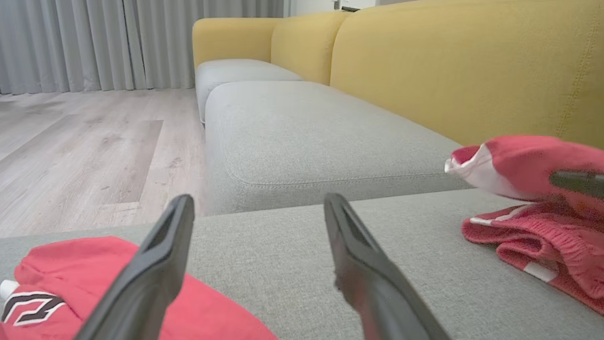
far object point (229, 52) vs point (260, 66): point (229, 52)
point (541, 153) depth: 0.275 m
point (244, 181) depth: 0.574 m
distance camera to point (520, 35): 0.729 m
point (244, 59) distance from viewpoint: 2.451 m
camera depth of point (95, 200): 1.098 m
